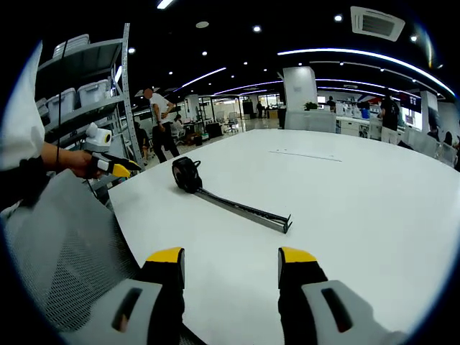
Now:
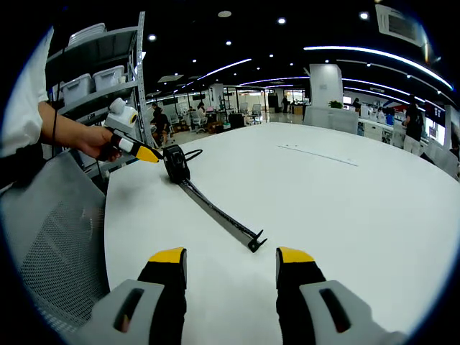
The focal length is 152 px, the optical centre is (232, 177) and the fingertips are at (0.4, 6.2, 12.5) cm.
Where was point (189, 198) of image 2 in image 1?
[209, 204]
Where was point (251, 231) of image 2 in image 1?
[281, 217]
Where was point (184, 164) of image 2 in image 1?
[196, 174]
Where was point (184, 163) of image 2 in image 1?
[196, 173]
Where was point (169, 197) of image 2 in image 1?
[185, 206]
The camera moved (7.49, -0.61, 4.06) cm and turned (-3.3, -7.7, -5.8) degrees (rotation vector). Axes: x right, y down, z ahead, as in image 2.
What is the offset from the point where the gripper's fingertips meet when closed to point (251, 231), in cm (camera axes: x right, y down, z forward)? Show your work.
Match in image 1: (281, 217)
Lens distortion: small
With the camera's turn undone = (281, 217) rotated by (3.3, 7.7, 5.8) degrees = (300, 216)
Disparity in x = 300 - 251 = 49 px
Pixels from centre = 300 - 232 = 68 px
Depth = (focal length * move right - pixels from centre * move ahead) / disparity = (152 * 7.49 - 68 * 4.06) / 49 = (1138.48 - 276.08) / 49 = 862.4 / 49 = 17.6 cm
Right of the camera ~ 2.3 cm
Down from the camera ~ 6.6 cm
From the fingertips = (right, down, depth) - fingertips = (2.3, 6.6, 17.6) - (0.4, 6.2, 12.5) = (1.9, 0.4, 5.1) cm
Would the fingertips close on that exact spot? no
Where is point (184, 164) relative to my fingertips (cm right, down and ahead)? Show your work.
Match in image 1: (196, 174)
Lens distortion: small
With the camera's turn undone = (196, 174) rotated by (3.3, 7.7, 5.8) degrees = (218, 163)
Disparity in x = 218 - 184 = 34 px
Pixels from centre = 218 - 232 = -14 px
Depth = (focal length * move right - pixels from centre * move ahead) / disparity = (152 * 7.49 - (-14) * 4.06) / 34 = (1138.48 - (-56.84)) / 34 = 1195.32 / 34 = 35.2 cm
Right of the camera ~ -11.6 cm
Down from the camera ~ -3.2 cm
From the fingertips = (right, down, depth) - fingertips = (-11.6, -3.2, 35.2) - (0.4, 6.2, 12.5) = (-12.0, -9.4, 22.7) cm
Would the fingertips close on that exact spot? no
